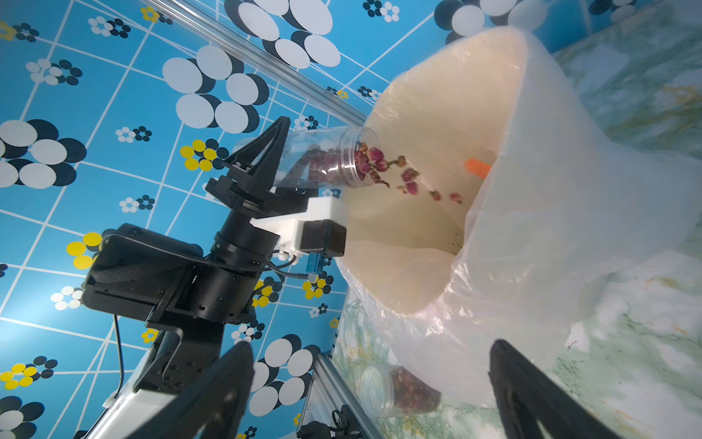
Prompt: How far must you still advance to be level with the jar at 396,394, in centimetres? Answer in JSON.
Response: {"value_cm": 15.3}

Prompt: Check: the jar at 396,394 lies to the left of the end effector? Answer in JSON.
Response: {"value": false}

